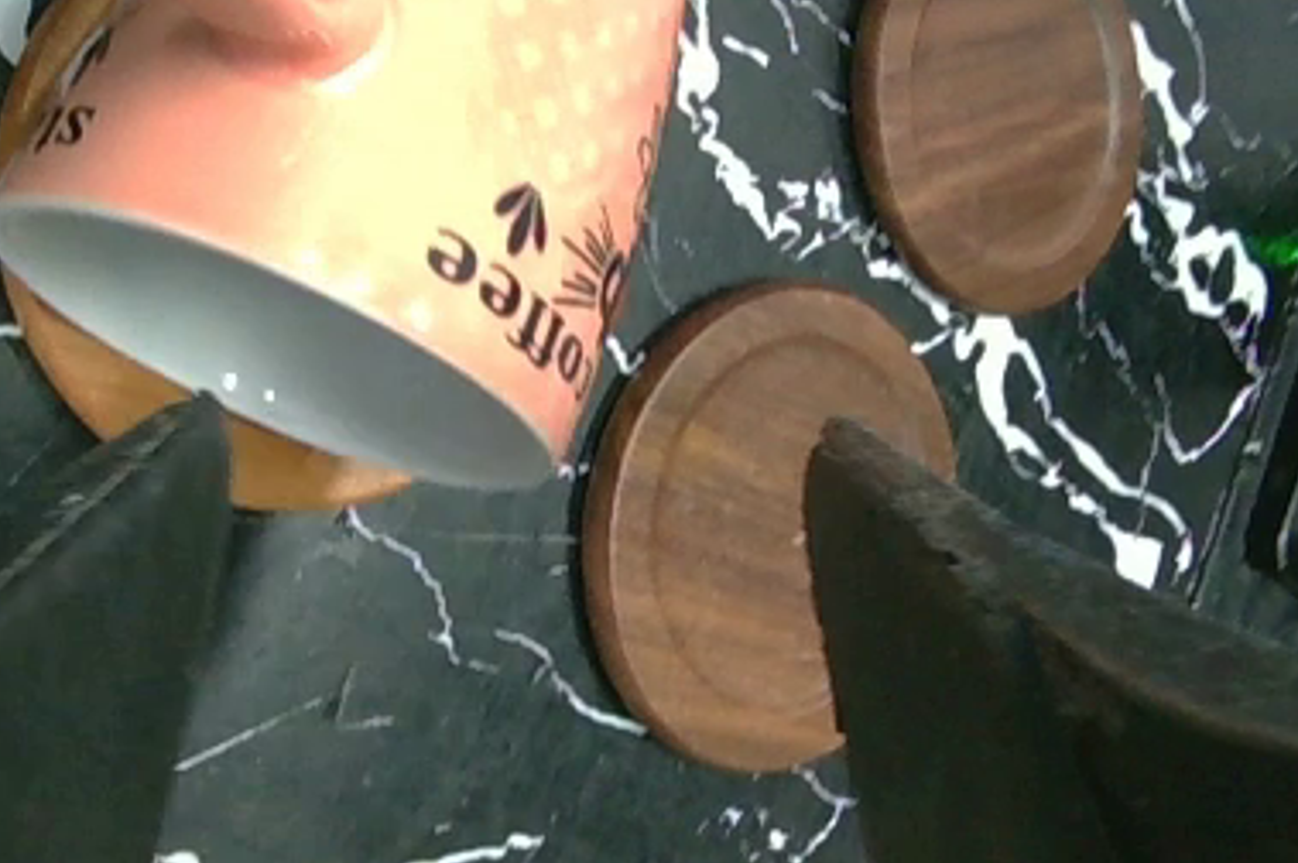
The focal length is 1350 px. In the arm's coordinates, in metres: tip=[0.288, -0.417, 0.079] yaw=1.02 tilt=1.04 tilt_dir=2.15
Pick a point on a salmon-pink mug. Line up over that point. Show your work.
Salmon-pink mug: at (337, 176)
Where the gripper would land: (506, 442)
Error right in the image ~ -0.028 m
Error up in the image ~ 0.028 m
Image right, in the arm's axes = (cos(yaw), sin(yaw)) = (cos(1.02), sin(1.02)) = (0.523, 0.852)
Image up, in the arm's axes = (-sin(yaw), cos(yaw)) = (-0.852, 0.523)
Move = error right * image right + error up * image up = -0.028 * (0.523, 0.852) + 0.028 * (-0.852, 0.523) = (-0.038, -0.009) m
New position = tip + move = (0.288, -0.417) + (-0.038, -0.009) = (0.250, -0.426) m
Length of the move = sqrt((-0.038)**2 + (-0.009)**2) = 0.039 m
Lined up already (within 0.02 m)? 0.039 >= 0.02, so no
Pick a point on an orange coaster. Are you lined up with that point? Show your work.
Orange coaster: at (111, 392)
Where the gripper would land: (506, 442)
Error right in the image ~ -0.026 m
Error up in the image ~ 0.004 m
Image right, in the arm's axes = (cos(yaw), sin(yaw)) = (cos(1.02), sin(1.02)) = (0.523, 0.852)
Image up, in the arm's axes = (-sin(yaw), cos(yaw)) = (-0.852, 0.523)
Move = error right * image right + error up * image up = -0.026 * (0.523, 0.852) + 0.004 * (-0.852, 0.523) = (-0.017, -0.020) m
New position = tip + move = (0.288, -0.417) + (-0.017, -0.020) = (0.271, -0.437) m
Length of the move = sqrt((-0.017)**2 + (-0.020)**2) = 0.026 m
Lined up (within 0.02 m)? 0.026 >= 0.02, so no
